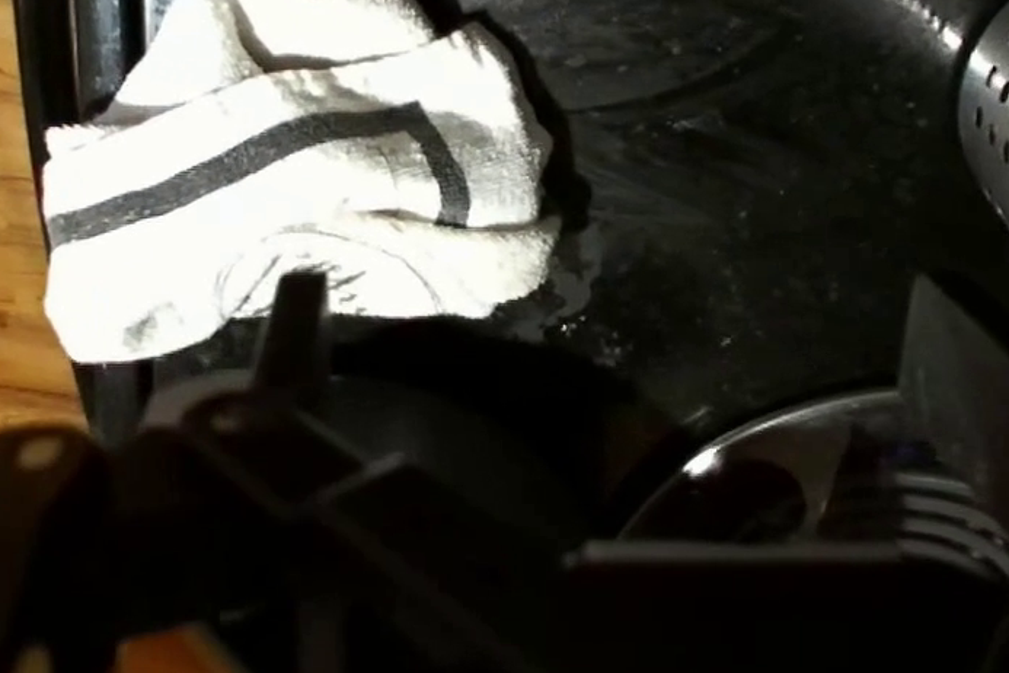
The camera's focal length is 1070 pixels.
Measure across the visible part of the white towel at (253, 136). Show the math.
True size ~ 18.7 cm
Opposite edges: (46, 162), (527, 103)
Size in the image = sqrt((527 - 46)**2 + (162 - 103)**2) = 485 px
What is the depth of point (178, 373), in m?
0.504
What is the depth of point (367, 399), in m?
0.455
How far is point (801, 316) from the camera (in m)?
0.444
